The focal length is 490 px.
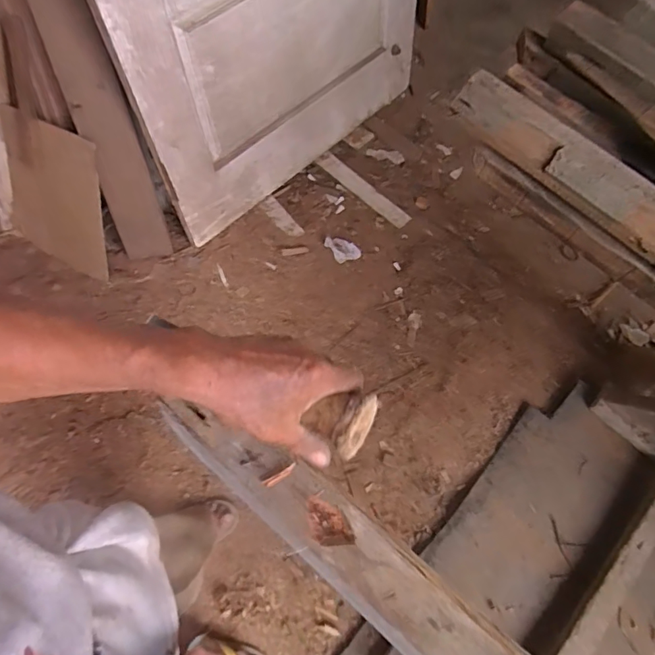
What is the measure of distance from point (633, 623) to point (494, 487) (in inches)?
15.08

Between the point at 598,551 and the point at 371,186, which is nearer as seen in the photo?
the point at 598,551

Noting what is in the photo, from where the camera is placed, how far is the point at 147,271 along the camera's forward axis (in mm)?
1406

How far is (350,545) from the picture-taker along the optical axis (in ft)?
1.283

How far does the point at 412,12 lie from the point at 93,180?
37.75 inches

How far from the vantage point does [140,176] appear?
1.232 m

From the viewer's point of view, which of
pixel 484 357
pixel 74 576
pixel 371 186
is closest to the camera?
pixel 74 576

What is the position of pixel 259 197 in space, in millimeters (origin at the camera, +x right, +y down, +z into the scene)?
(-201, -384, 1472)

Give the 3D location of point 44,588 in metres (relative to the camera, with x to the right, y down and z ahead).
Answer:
(-0.192, 0.177, 0.323)

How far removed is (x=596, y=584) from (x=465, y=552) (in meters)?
0.277

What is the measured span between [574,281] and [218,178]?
3.450ft

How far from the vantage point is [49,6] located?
3.287ft

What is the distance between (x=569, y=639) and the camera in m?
1.020

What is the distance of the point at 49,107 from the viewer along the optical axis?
3.781 feet

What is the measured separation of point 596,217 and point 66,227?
4.217ft

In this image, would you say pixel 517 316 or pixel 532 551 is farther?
pixel 517 316

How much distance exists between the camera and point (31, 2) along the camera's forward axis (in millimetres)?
1011

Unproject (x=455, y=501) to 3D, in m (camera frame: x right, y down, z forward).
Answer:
(0.304, 0.415, 1.176)

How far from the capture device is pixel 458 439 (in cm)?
123.4

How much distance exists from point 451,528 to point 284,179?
1.061 metres

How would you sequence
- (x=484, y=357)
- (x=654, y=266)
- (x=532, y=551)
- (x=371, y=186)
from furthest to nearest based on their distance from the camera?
(x=371, y=186)
(x=484, y=357)
(x=532, y=551)
(x=654, y=266)

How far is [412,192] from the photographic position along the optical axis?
1.551 metres
